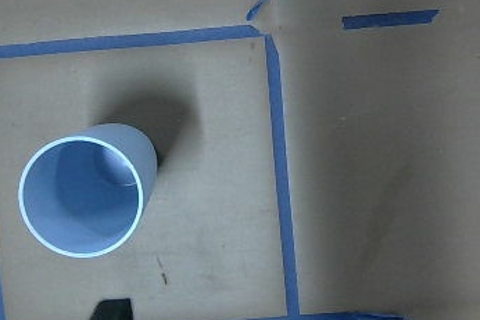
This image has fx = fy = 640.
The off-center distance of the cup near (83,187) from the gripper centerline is 6 inches left.
